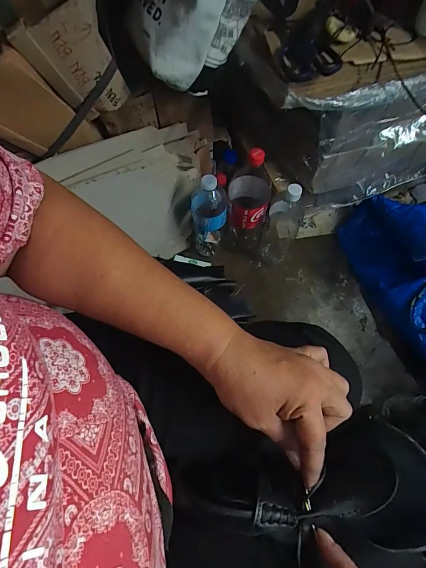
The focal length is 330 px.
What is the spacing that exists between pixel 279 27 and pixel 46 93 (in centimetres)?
38.8

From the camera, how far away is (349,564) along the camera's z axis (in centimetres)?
22.8

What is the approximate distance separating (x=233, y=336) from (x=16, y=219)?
0.586 ft

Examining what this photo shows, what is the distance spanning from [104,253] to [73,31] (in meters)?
0.416

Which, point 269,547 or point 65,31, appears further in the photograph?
point 65,31

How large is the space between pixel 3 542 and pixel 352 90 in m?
0.658

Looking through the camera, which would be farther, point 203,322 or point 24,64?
point 24,64

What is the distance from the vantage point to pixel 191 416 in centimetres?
31.5

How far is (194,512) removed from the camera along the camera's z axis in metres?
0.264

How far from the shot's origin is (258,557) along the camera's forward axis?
0.825 feet

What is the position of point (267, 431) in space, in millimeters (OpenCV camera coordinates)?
(43, 116, 260)

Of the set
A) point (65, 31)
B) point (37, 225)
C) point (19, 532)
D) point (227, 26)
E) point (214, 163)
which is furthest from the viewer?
point (214, 163)

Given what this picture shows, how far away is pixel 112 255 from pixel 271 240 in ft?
2.264

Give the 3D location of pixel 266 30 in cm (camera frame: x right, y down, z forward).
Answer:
(8.5, -40.4, 52.7)

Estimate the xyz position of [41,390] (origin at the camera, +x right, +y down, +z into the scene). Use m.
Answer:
(-0.077, 0.048, 0.148)

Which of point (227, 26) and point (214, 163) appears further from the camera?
point (214, 163)

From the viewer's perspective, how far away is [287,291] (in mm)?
854

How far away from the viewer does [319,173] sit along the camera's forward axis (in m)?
0.668

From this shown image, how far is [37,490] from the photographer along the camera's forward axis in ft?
0.420

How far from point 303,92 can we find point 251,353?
45.1cm

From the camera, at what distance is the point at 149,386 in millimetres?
314

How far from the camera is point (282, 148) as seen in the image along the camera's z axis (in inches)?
31.59

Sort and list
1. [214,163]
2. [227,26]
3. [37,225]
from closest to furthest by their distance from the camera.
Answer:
[37,225], [227,26], [214,163]
